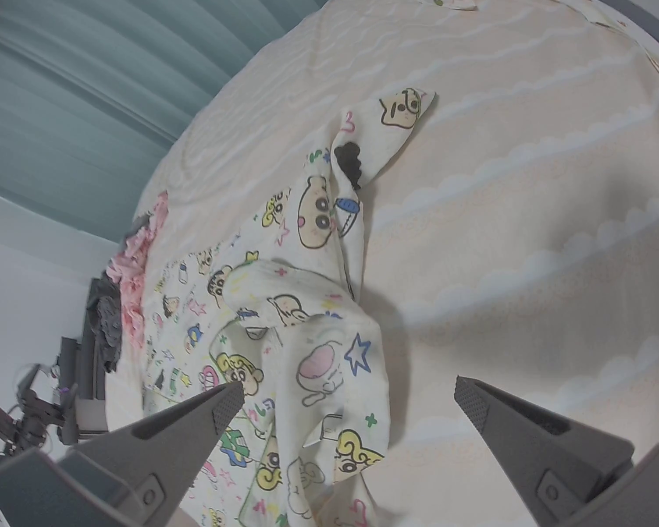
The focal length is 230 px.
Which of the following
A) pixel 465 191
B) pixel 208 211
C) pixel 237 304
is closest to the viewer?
pixel 465 191

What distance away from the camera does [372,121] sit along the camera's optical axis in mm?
169

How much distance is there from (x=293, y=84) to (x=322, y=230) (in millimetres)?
377

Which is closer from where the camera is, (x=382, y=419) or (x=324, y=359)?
(x=382, y=419)

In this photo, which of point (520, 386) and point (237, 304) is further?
point (237, 304)

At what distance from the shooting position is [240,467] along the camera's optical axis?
0.175 metres

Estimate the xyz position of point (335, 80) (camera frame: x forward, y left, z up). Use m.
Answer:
(0.283, -0.005, 0.272)

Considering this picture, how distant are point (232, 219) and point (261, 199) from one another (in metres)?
0.061

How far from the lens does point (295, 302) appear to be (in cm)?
14.0

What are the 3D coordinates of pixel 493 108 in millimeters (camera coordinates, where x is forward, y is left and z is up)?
(142, -137, 134)

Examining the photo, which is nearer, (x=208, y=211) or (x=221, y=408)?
(x=221, y=408)

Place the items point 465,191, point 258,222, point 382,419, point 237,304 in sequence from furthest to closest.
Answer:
1. point 258,222
2. point 237,304
3. point 465,191
4. point 382,419

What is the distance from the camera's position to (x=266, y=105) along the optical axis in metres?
0.399

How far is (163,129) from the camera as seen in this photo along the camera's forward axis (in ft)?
3.829

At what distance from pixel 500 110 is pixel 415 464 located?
10.77 inches

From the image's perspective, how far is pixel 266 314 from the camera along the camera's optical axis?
0.546 feet

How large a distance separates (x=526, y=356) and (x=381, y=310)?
9.6cm

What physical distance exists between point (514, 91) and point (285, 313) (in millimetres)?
271

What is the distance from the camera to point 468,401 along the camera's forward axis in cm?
7.0

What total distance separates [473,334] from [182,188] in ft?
2.283

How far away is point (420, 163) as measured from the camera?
6.59 inches

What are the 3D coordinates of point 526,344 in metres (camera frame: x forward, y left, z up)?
(0.095, -0.110, -0.044)

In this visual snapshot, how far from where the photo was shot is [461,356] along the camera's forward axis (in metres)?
0.114
